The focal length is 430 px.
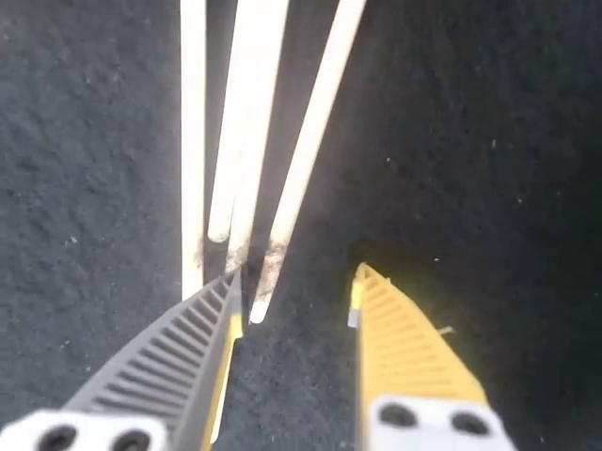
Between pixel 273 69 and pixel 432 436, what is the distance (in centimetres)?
9.0

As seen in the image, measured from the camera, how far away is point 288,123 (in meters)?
0.118

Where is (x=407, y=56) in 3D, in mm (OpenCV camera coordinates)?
(30, -42, 111)

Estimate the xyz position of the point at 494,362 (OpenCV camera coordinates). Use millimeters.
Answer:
(62, 43, 130)

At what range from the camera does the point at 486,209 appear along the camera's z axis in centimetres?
11.9

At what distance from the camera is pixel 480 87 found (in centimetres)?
11.1

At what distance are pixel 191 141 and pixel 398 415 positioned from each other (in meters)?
0.083

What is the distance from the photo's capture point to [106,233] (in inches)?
5.10

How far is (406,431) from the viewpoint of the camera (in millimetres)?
72

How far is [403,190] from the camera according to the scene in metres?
0.120

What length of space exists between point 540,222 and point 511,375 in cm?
4.9

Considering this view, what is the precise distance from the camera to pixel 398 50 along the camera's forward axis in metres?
0.111

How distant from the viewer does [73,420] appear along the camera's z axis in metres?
0.071

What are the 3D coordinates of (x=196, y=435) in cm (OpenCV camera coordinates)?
(-1.8, 4.1, 8.1)

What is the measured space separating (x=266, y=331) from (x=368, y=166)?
6.0cm

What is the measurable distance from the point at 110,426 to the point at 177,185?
7.0cm

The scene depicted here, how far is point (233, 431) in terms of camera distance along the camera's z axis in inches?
5.77

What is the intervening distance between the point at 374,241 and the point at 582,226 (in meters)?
0.056
